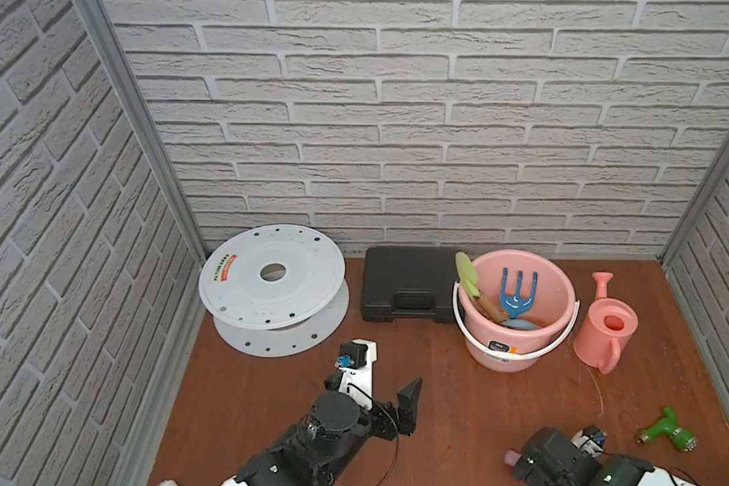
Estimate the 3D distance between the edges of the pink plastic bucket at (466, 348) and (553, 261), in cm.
24.7
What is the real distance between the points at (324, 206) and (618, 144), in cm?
65.9
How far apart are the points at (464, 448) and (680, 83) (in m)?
0.802
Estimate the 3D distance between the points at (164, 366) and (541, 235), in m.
0.933
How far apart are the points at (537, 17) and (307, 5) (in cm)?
39.1
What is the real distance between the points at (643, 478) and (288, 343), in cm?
73.0
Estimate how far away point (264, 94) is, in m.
0.944
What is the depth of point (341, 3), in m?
0.818
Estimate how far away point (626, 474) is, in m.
0.607
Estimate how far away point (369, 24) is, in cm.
84.2
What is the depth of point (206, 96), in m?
0.947
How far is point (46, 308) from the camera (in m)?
0.735
